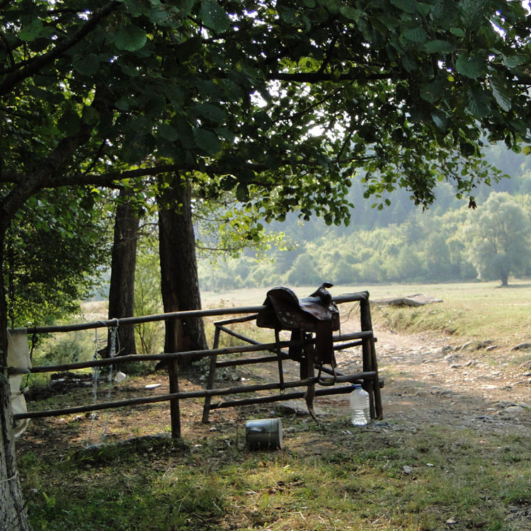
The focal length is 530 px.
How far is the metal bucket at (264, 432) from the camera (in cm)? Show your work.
Endpoints: (245, 434), (282, 434)
Real size: about 34.6 cm
Apparent size = 282 - 245 = 37 px
Depth = focal length * real size / apparent size = 530 * 34.6 / 37 = 495.6 cm
